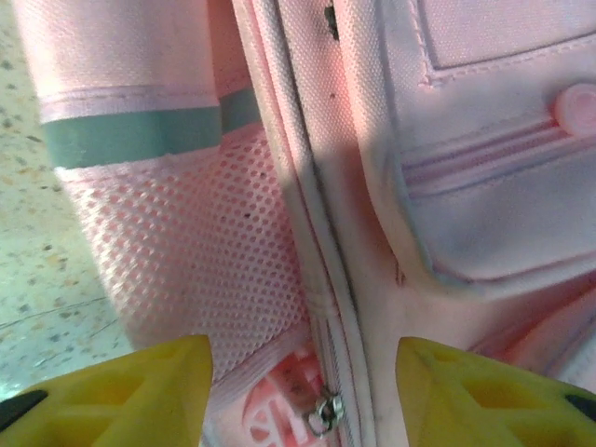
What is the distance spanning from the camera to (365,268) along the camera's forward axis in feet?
0.344

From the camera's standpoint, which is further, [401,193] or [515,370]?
[401,193]

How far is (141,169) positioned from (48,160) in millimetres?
48

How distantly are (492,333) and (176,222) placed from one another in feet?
0.380

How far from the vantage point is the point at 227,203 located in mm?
103

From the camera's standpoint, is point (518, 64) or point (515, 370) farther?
point (518, 64)

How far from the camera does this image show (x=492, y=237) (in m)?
0.097

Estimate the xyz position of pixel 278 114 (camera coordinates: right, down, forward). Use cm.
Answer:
(-0.5, -2.7, 9.1)

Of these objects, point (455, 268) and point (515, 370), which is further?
point (455, 268)

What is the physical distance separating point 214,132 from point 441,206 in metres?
0.063

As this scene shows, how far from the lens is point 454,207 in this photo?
9.7cm

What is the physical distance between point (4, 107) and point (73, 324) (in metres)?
0.070

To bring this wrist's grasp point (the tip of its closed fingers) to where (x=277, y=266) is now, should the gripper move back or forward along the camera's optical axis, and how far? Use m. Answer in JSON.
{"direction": "forward", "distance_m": 0.020}

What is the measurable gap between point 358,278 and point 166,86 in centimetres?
7.1

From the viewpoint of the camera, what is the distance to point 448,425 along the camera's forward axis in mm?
62

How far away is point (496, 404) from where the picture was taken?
0.234ft

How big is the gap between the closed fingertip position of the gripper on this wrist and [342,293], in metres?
0.022

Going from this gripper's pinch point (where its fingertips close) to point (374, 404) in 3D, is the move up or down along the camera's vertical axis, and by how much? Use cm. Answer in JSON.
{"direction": "down", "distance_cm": 2.6}

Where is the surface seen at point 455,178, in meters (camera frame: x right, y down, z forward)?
(0.043, -0.012, 0.098)

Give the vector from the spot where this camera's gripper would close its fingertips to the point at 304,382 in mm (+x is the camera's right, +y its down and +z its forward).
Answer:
(1, 20, 29)

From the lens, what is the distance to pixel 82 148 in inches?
3.00

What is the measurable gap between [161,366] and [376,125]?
73 millimetres

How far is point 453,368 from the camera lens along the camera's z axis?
7.2 cm

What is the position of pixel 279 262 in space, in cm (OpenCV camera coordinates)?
(-0.6, 1.2, 11.3)

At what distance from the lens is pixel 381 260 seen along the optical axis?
106 millimetres
